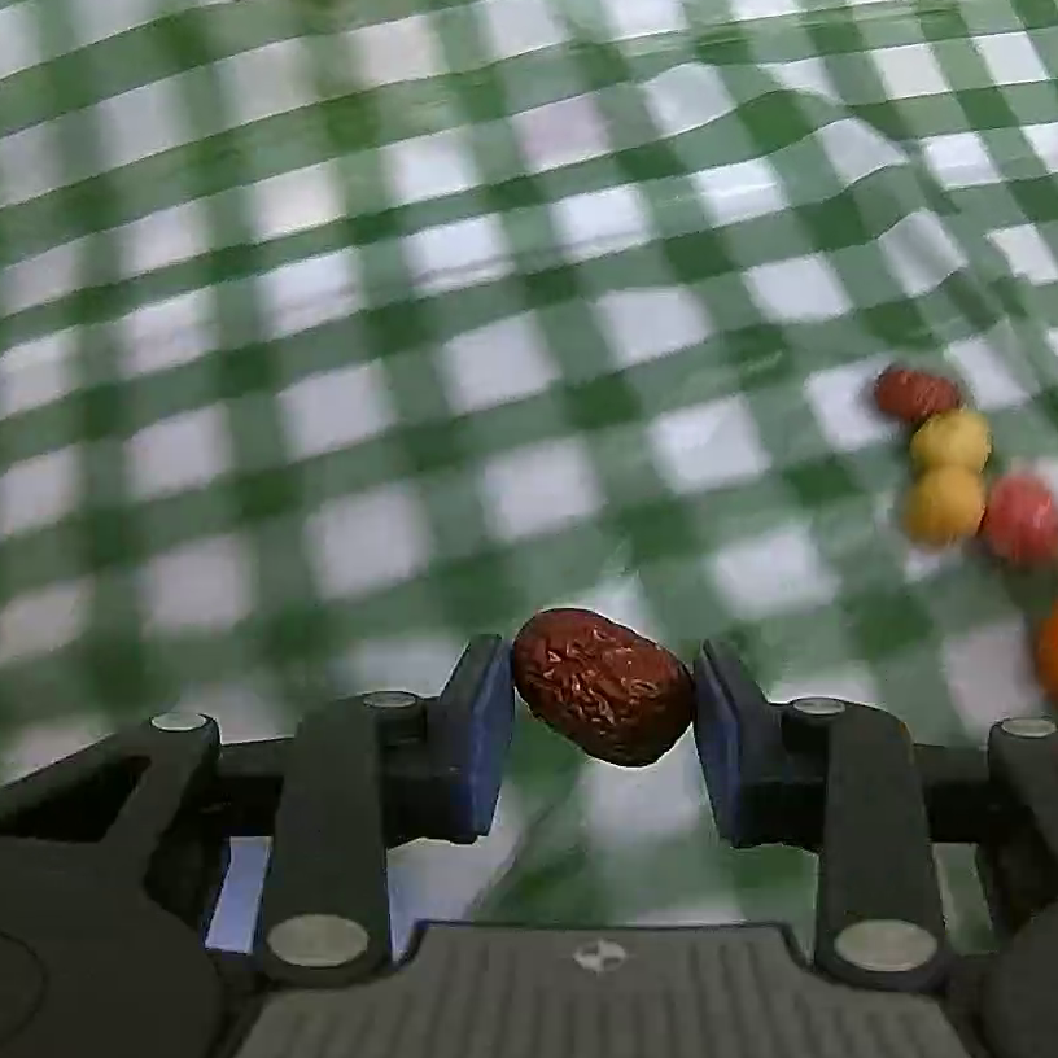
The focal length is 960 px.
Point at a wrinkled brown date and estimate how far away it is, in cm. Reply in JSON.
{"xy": [604, 686], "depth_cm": 12.9}
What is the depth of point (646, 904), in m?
0.247
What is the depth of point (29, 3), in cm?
34.5
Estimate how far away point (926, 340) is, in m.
0.362
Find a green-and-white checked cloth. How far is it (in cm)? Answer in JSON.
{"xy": [309, 125], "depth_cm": 40.1}
